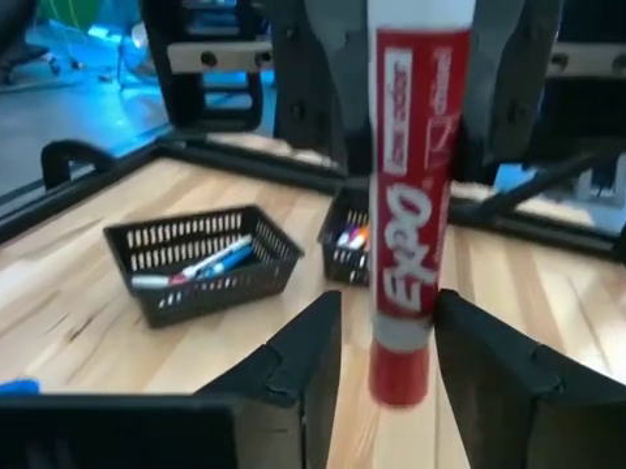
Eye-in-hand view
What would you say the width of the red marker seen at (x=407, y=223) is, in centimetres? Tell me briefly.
The real-world width of the red marker seen at (x=407, y=223) is close to 1.7 cm.
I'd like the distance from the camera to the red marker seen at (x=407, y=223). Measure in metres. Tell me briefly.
The distance from the camera to the red marker seen at (x=407, y=223) is 0.092 m.
